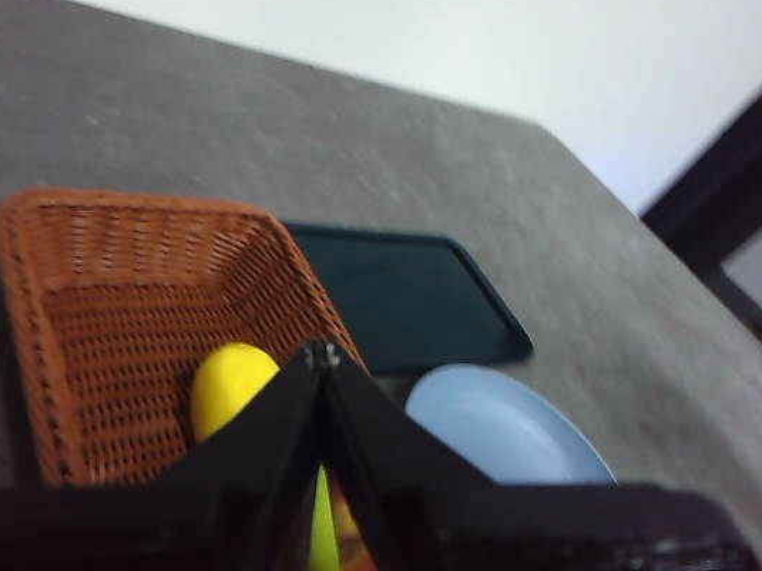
1. how far do the fingers have to go forward to get to the basket at 127,316
I need it in millimetres. Roughly is fine. Leave out the unit.
249
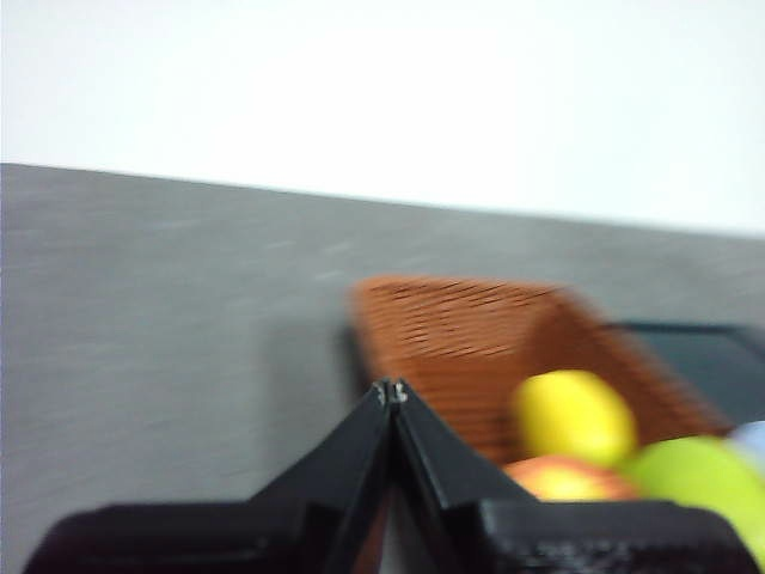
2. how far do the fingers have to go forward to get to the lemon at 573,414
I need it in millimetres. Roughly is fine. Leave out the unit.
144
